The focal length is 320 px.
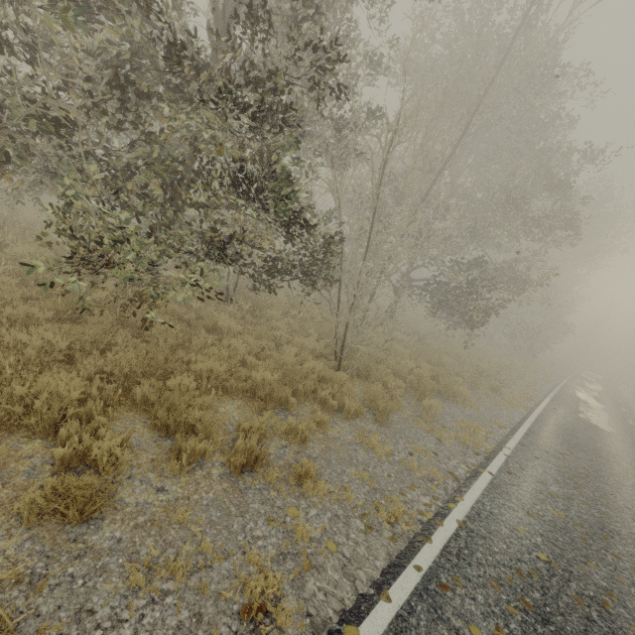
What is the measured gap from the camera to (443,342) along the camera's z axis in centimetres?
2041

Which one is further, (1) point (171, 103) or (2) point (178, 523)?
(1) point (171, 103)

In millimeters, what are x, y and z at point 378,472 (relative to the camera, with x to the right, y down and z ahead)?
(1042, 2652, 5422)

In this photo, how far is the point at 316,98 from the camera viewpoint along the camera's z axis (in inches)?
204

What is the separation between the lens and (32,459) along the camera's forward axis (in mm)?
3424

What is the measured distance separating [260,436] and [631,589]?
5810 mm

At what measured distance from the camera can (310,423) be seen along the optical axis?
18.2 ft

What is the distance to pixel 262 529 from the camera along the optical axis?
362 cm

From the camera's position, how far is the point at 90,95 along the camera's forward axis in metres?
5.27

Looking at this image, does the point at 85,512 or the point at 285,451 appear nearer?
the point at 85,512

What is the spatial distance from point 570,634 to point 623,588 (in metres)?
1.88

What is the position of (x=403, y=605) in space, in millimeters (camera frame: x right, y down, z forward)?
(869, 2918, 3215)

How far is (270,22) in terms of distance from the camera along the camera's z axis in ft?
15.1

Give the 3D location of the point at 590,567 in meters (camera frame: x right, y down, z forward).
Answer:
(4.08, 3.72, 4.74)

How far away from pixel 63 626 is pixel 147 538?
2.69 feet

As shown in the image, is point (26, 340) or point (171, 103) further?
point (171, 103)

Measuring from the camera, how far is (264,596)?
2.93m

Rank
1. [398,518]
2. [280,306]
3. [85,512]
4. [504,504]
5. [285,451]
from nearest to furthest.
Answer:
[85,512], [398,518], [285,451], [504,504], [280,306]

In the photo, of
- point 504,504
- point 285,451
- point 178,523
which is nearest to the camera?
point 178,523

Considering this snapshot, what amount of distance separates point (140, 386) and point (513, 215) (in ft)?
56.4

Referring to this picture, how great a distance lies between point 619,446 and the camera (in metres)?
11.9

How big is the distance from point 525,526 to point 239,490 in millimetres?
4665
